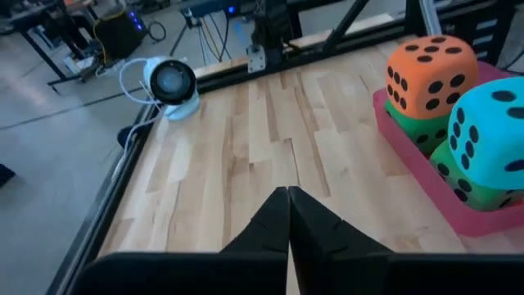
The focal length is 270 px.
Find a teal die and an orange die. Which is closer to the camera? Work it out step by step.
Teal die: pixel (486, 118), depth ≈ 23.5 cm
Orange die: pixel (431, 74), depth ≈ 31.0 cm
Comparison: 23.5 < 31.0
Closer to the camera: teal die
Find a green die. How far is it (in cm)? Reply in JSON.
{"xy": [485, 199], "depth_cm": 28.4}
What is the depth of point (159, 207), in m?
0.490
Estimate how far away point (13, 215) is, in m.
2.125
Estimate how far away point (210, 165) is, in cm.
53.6
